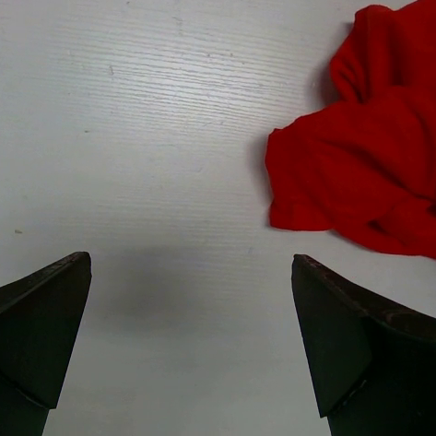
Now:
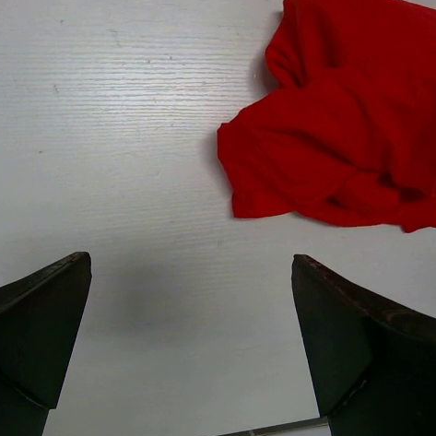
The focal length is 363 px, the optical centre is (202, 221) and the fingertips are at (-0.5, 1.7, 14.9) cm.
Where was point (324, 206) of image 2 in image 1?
[365, 228]
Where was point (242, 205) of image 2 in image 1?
[280, 215]
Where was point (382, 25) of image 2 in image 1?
out of view
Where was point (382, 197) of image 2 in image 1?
[428, 228]
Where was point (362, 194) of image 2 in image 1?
[409, 222]
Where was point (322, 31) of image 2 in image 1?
[394, 48]
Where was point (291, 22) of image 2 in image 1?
[361, 35]
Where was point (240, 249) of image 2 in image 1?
[270, 259]
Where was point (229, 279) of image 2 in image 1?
[253, 288]
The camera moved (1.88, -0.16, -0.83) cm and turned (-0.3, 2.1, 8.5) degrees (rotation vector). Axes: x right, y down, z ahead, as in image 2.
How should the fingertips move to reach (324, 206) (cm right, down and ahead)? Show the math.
Same point in image 1: (365, 228)
Lens distortion: small
With the camera's turn undone = (365, 228) rotated by (0.3, -2.1, -8.5) degrees = (348, 203)
Disparity in x = 348 − 324 = 24 px
Pixels from centre = 348 − 202 = 146 px
Depth = (focal length × move right − pixels from centre × move ahead) ÷ disparity = (363 × 1.88 − 146 × (-0.83)) ÷ 24 = (682.44 − (-121.18)) ÷ 24 = 803.62 ÷ 24 = 33.5 cm
Right of the camera = (x − centre x) × depth ÷ focal length = (324 − 202) × 33.5 ÷ 363 = 11.3 cm
Down from the camera = (y − centre y) × depth ÷ focal length = (206 − 221) × 33.5 ÷ 363 = -1.4 cm
Offset = (right, down, depth) − fingertips = (11.3, -1.4, 33.5) − (-0.5, 1.7, 14.9) = (11.8, -3.1, 18.6) cm
If I closed now, would that point be between the fingertips? no
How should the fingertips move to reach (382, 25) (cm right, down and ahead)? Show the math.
Same point in image 1: out of view, so can't triangulate
Estimated depth ≈ 26.1 cm
Right of the camera ≈ 13.1 cm
Down from the camera ≈ -14.3 cm
Offset = (right, down, depth) − fingertips = (13.1, -14.3, 26.1) − (-0.5, 1.7, 14.9) = (13.6, -16.0, 11.2) cm
If I closed now, would that point be between the fingertips? no
